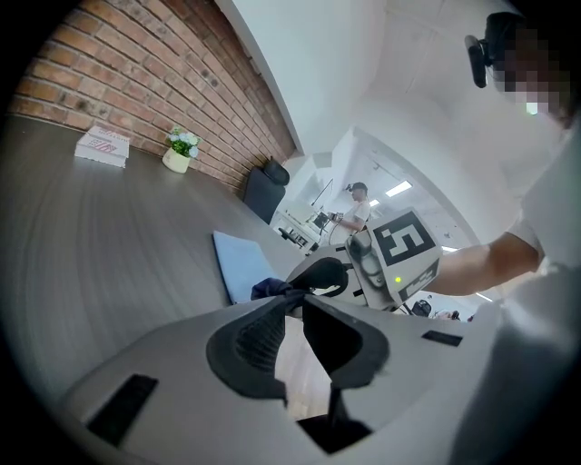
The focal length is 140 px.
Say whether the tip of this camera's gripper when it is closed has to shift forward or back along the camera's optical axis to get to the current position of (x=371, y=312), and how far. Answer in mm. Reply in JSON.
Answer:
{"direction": "back", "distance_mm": 44}

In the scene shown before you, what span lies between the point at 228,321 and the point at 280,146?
4.546 feet

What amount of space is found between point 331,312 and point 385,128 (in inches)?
78.99

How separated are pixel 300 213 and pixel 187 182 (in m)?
1.346

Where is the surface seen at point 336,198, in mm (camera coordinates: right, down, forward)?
(1393, -1006, 4179)

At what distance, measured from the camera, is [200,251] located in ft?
0.850

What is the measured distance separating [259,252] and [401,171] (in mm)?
3652

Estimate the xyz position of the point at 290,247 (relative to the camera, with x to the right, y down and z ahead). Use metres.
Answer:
(-0.012, 0.088, 0.685)

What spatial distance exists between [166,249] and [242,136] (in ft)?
2.937

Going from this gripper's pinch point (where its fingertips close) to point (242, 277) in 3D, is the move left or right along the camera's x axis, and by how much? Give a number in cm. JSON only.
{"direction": "left", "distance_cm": 11.4}

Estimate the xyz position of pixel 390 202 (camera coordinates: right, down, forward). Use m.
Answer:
(3.243, -0.896, 3.921)

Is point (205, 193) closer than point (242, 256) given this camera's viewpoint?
No

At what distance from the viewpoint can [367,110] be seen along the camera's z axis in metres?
1.259

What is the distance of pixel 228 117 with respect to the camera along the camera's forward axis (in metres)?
0.611

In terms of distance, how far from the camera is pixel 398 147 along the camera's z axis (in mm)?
1194

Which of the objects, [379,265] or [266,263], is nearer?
[379,265]

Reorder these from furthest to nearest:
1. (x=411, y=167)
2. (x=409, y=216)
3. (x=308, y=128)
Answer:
(x=411, y=167), (x=308, y=128), (x=409, y=216)

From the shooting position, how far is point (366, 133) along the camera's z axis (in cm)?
130.3

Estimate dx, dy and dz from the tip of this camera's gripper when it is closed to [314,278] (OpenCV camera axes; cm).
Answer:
(2.6, 2.0, 9.0)

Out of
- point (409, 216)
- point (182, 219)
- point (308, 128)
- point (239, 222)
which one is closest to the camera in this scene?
point (409, 216)

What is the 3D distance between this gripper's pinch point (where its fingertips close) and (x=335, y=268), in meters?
0.094

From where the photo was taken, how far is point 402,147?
1180 millimetres

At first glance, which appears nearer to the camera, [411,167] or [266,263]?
[266,263]

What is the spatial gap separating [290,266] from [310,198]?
2.277m

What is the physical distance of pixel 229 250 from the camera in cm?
32.1

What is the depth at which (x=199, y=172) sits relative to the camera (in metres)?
0.700

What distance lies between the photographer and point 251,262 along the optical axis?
34.3cm
